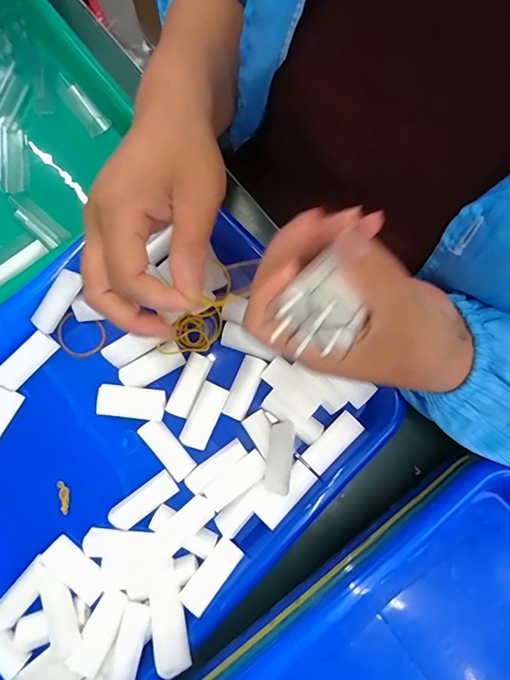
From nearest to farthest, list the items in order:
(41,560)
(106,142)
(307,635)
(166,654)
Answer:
(307,635), (166,654), (41,560), (106,142)

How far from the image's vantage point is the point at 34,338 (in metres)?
0.29

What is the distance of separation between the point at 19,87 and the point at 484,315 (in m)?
0.40

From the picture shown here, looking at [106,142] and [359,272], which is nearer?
[359,272]

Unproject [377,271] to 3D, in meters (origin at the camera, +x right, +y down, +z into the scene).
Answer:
(0.053, -0.029, 0.178)

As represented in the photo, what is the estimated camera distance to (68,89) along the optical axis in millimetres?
356

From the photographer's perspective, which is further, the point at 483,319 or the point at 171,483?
the point at 171,483

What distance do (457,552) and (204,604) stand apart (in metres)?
0.16

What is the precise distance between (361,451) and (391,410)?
3.6 cm

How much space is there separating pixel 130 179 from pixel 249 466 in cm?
19.1

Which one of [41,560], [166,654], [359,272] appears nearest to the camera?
[359,272]

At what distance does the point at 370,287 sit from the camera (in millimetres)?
178

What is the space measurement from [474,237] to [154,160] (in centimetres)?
15.7

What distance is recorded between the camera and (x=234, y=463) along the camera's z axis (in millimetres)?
286

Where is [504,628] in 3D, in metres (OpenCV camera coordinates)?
(0.147, 0.170, 0.244)

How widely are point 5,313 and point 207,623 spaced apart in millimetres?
242

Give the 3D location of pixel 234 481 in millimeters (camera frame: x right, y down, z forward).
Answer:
(-14, 96, 280)

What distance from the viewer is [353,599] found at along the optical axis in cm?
22.2

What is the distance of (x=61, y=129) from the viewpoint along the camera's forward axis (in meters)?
0.35

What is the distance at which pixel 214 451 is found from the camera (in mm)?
297

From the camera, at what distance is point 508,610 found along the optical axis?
24.6 centimetres

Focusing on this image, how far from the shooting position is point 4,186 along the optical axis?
0.34 metres

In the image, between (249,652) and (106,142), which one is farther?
(106,142)
